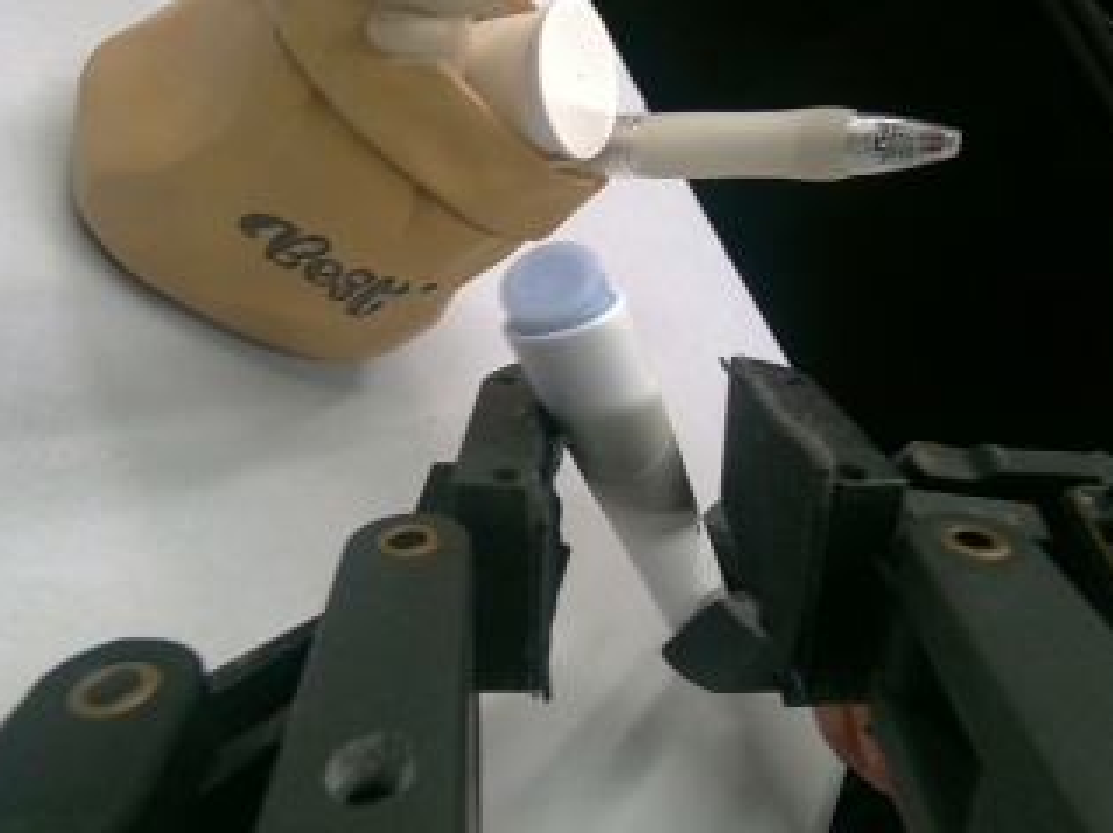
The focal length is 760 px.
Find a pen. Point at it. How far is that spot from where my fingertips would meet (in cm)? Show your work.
Where the fingertips would meet: pixel (630, 426), depth ~ 11.2 cm
Pen: pixel (817, 141), depth ~ 12.4 cm
Ahead = object depth - fingertip depth = 12.4 - 11.2 = 1.2 cm
Right of the fingertips ~ 3.2 cm
Down from the fingertips ~ -4.7 cm
Straight-line distance = sqrt(ahead**2 + right**2 + down**2) = sqrt(1.2**2 + 3.2**2 + (-4.7)**2) = 5.8 cm
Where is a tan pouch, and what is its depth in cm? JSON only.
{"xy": [309, 183], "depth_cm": 13.1}
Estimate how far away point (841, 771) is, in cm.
30.2
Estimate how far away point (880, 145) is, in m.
0.121
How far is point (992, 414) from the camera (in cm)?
103.4
